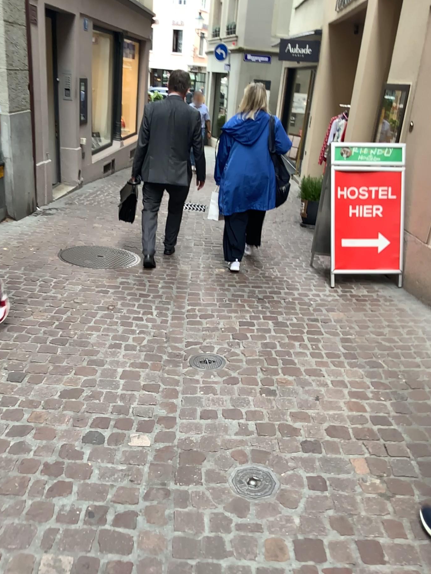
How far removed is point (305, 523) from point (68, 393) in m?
1.27

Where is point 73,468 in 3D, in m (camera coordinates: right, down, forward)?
(-0.55, 0.70, 1.95)

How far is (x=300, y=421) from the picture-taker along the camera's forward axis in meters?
2.36

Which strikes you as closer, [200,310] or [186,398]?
[186,398]

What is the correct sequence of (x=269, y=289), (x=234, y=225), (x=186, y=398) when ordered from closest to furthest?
(x=186, y=398), (x=269, y=289), (x=234, y=225)

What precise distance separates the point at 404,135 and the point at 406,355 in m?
2.23

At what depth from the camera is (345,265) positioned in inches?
168

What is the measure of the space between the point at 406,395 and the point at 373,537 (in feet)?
3.37

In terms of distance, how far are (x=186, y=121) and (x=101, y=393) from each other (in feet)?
8.51

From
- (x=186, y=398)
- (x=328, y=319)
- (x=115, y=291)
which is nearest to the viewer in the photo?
(x=186, y=398)

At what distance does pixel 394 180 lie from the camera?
4.27 m

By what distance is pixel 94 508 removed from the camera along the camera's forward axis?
5.80ft

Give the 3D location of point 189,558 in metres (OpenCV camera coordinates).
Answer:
(-0.08, 0.87, 1.61)

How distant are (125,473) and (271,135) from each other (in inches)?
127

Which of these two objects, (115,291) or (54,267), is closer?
(115,291)

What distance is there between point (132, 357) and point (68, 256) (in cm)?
199

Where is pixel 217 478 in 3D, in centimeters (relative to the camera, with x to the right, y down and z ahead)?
(1, 75, 198)

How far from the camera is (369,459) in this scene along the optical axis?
2122 mm

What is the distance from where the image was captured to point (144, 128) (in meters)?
4.20

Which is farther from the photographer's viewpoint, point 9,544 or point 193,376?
point 193,376

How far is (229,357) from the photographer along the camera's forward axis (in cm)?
295

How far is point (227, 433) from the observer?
7.40 ft

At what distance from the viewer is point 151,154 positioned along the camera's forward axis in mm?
4232
